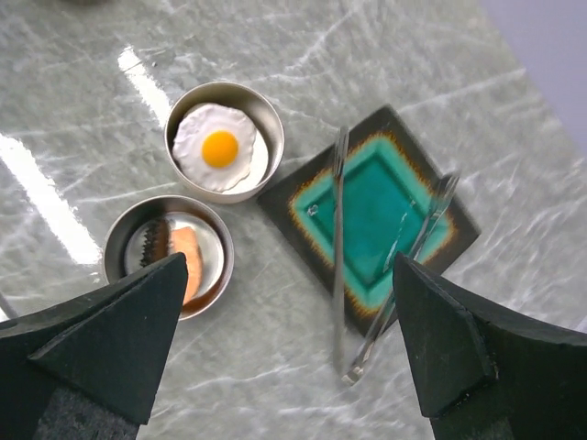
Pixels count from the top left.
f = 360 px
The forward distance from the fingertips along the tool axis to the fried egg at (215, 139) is 208 mm.
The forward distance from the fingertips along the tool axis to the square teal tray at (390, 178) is 244 mm.
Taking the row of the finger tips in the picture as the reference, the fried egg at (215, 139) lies above it.
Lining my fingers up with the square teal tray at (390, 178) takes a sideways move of 115 mm to the right.
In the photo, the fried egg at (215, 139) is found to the left of the gripper.
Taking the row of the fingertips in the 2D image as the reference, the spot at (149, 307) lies below it.
